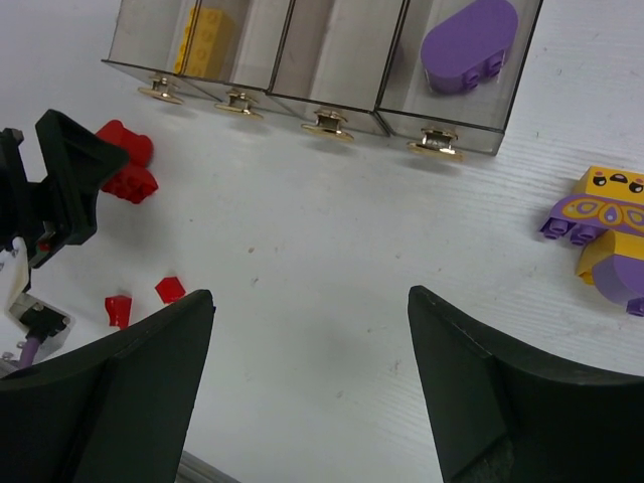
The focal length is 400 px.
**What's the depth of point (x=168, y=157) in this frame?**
384 mm.

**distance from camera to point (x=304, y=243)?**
336 mm.

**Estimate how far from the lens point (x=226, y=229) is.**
362 mm.

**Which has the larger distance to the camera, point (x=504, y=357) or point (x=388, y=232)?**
Point (x=388, y=232).

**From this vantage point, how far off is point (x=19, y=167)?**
265 mm.

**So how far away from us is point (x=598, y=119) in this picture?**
264 mm.

